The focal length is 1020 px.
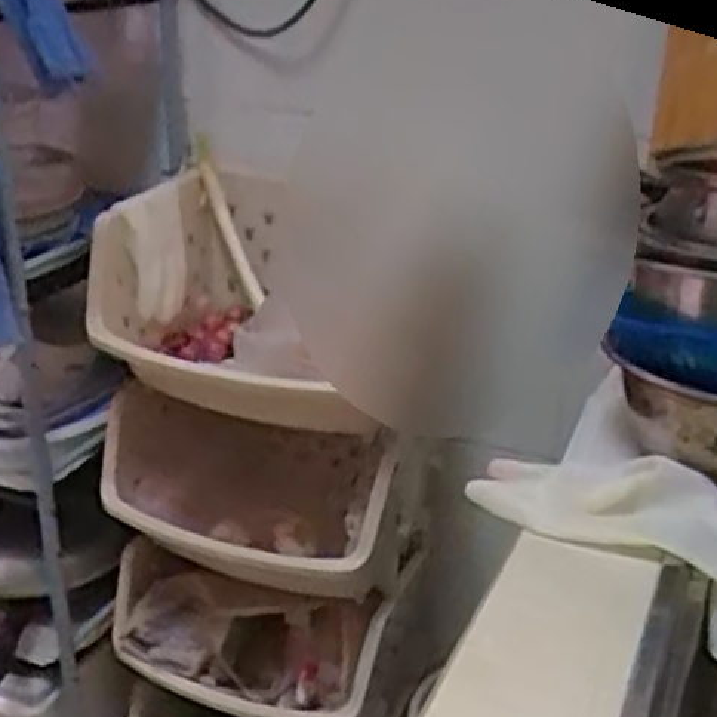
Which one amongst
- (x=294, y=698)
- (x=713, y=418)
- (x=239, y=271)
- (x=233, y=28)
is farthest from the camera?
(x=233, y=28)

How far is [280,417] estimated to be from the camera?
1091 mm

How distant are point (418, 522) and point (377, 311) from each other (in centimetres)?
26.8

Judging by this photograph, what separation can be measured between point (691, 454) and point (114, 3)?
1.012 m

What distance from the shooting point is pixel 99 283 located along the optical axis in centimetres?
119.1

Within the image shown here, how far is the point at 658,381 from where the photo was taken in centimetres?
76.2

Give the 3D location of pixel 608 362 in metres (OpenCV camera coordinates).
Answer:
(0.205, 0.003, 0.837)

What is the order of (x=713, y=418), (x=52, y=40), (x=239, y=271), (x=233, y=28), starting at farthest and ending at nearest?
(x=233, y=28) > (x=239, y=271) > (x=52, y=40) > (x=713, y=418)

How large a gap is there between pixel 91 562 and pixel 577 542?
746mm

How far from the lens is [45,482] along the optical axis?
129.3 cm

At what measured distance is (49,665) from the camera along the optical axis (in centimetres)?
134.1

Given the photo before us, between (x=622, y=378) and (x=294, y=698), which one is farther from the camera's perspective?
(x=294, y=698)

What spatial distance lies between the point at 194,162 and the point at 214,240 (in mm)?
131

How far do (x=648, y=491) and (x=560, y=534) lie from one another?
2.79 inches

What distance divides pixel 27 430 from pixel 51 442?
3.4cm

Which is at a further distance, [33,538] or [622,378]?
[33,538]

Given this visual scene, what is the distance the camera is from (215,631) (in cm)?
125.5

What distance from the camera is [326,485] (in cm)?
123.7

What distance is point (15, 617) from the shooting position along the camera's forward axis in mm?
1334

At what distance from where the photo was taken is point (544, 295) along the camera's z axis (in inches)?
32.05

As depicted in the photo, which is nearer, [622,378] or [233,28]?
[622,378]

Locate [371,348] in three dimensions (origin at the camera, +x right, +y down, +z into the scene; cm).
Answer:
(1.6, -1.2, 129.2)

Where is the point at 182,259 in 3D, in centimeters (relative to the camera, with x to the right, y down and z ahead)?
(-23.4, -13.1, 135.7)
